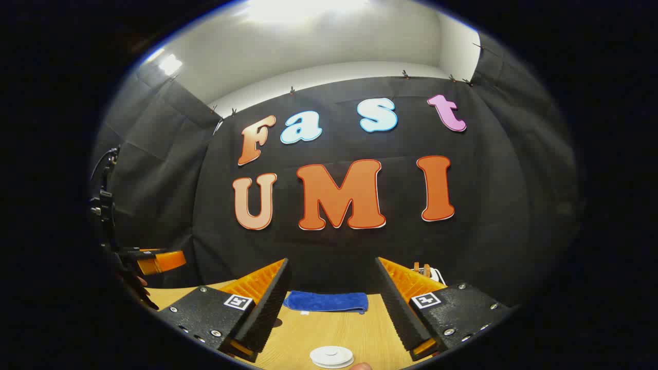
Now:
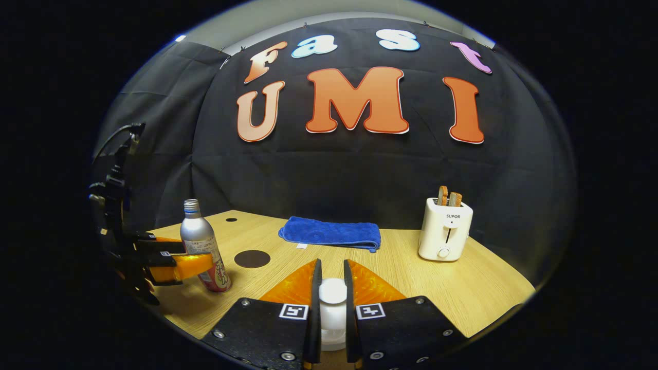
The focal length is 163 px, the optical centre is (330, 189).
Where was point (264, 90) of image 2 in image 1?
[258, 180]
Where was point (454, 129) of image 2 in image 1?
[425, 213]
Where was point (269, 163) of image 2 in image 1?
[268, 249]
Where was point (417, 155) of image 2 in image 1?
[393, 241]
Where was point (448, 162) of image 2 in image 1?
[420, 241]
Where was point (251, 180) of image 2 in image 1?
[253, 261]
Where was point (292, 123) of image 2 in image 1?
[285, 215]
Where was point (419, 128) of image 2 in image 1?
[394, 216]
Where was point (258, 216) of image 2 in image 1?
hidden
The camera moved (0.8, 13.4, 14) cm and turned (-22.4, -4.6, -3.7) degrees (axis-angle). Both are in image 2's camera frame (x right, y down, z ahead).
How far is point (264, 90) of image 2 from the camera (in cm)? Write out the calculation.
Match in image 1: (258, 180)
Lens distortion: too large to triangulate
Depth ≈ 55.7 cm
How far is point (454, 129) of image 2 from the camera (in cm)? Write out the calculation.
Match in image 1: (425, 213)
Lens distortion: too large to triangulate
Depth ≈ 38.5 cm
